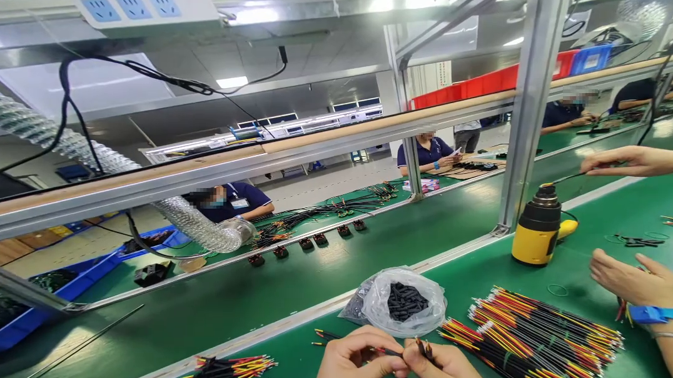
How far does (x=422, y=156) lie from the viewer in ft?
4.681

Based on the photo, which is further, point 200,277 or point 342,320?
point 200,277

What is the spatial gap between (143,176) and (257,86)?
2.822 ft

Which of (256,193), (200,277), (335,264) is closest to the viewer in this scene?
(335,264)

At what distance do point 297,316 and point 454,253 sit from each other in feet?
1.604

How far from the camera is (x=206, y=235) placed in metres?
0.628

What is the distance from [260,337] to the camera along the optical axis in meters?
0.438

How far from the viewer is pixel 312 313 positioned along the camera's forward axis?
0.469m

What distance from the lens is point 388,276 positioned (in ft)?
1.306

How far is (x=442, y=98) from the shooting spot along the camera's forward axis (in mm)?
655

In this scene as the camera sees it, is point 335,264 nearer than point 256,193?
Yes

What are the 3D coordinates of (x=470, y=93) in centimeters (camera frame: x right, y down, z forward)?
(37.3, -35.1, 56.7)

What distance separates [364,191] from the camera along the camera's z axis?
1.261 m

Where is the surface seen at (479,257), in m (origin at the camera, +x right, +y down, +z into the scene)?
(0.400, 0.251, 0.507)

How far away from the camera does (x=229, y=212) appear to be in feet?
4.001

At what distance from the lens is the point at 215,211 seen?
3.896 ft

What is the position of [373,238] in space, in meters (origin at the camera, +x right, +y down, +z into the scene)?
(0.156, 0.275, 0.795)

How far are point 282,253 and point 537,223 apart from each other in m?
0.784

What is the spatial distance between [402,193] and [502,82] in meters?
0.724

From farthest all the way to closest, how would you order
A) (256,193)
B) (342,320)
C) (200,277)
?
(256,193) > (200,277) > (342,320)

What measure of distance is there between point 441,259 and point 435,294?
0.197m

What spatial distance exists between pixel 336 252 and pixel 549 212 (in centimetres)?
64.2
